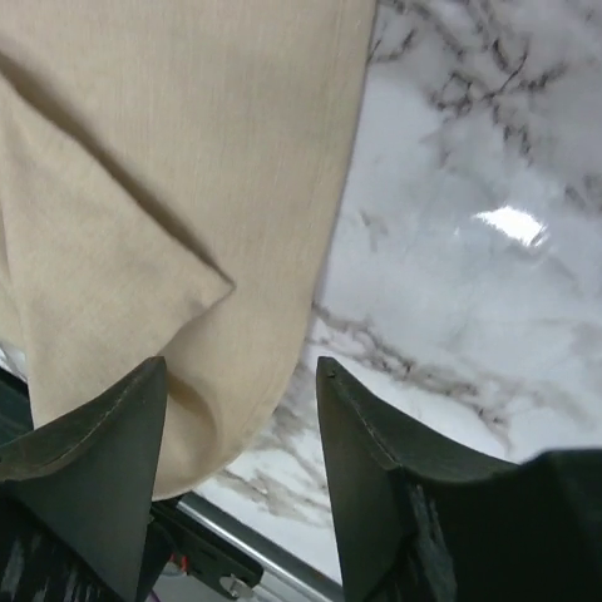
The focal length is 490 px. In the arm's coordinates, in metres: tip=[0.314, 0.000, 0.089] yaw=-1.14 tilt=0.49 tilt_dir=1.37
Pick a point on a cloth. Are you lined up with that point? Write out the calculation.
Cloth: pixel (99, 182)
Going straight down, the gripper lands at: (317, 256)
Offset right in the image ≈ -0.104 m
Offset up in the image ≈ 0.020 m
Image right, in the arm's axes = (cos(yaw), sin(yaw)) = (cos(-1.14), sin(-1.14)) = (0.418, -0.909)
Image up, in the arm's axes = (-sin(yaw), cos(yaw)) = (0.909, 0.418)
Move = offset right × image right + offset up × image up = -0.104 × (0.418, -0.909) + 0.020 × (0.909, 0.418) = (-0.025, 0.103) m
Goal = tip + move = (0.314, 0.000) + (-0.025, 0.103) = (0.289, 0.103) m
Length of the move = √((-0.025)² + 0.103²) = 0.106 m
Lined up (within 0.02 m)? 0.106 ≥ 0.02, so no
